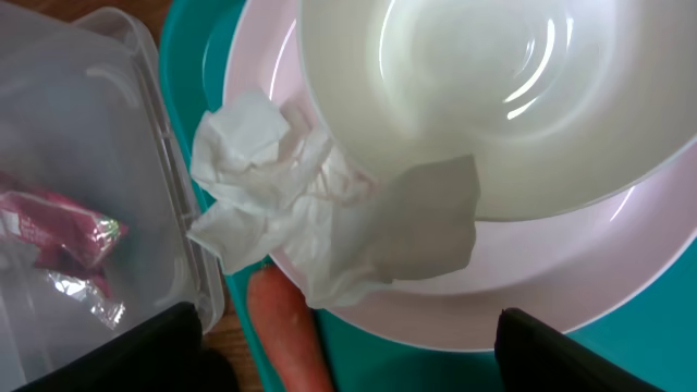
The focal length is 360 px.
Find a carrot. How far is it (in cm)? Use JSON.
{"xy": [279, 310], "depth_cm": 17.0}
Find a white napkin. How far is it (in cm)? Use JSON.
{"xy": [364, 233], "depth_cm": 10.7}
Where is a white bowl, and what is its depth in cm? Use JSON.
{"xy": [540, 85], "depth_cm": 13.4}
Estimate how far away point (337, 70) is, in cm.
12.6
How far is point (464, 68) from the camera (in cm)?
14.2
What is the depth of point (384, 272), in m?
0.108
